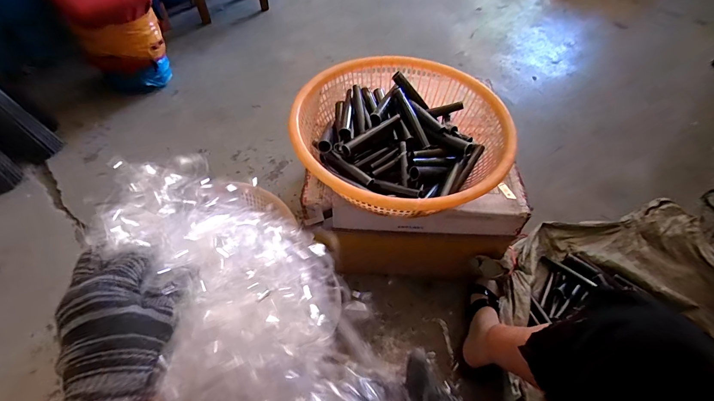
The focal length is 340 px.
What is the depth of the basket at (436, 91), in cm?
67.0
